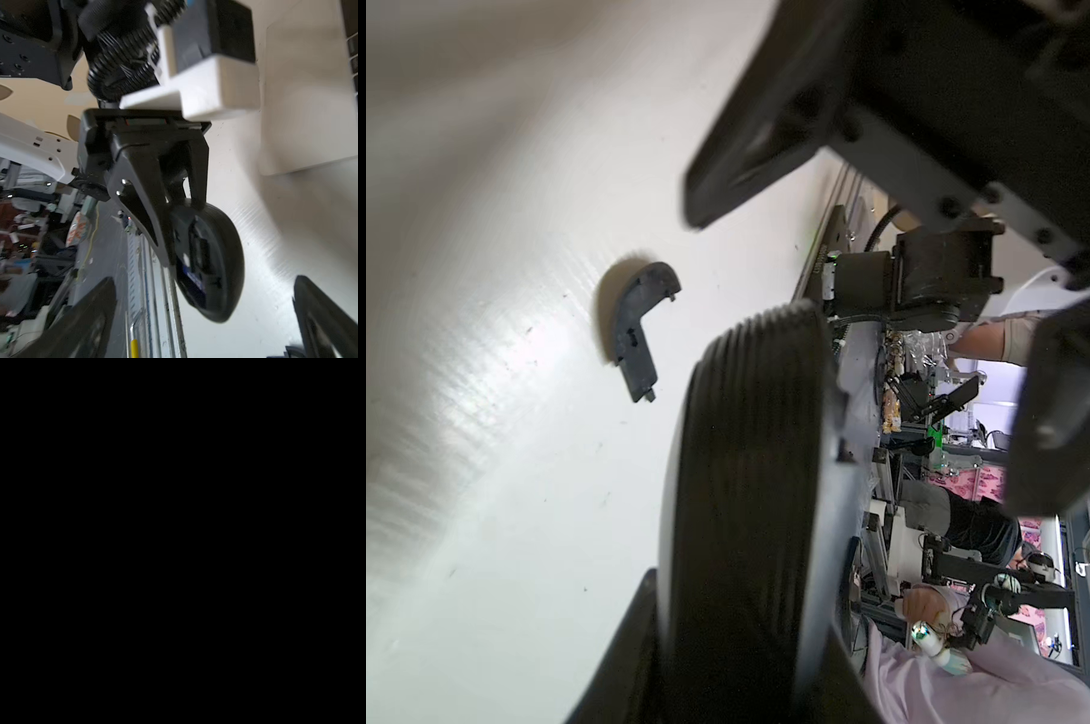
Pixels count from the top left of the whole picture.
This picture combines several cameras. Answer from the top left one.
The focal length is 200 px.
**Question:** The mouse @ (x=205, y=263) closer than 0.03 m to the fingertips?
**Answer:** yep

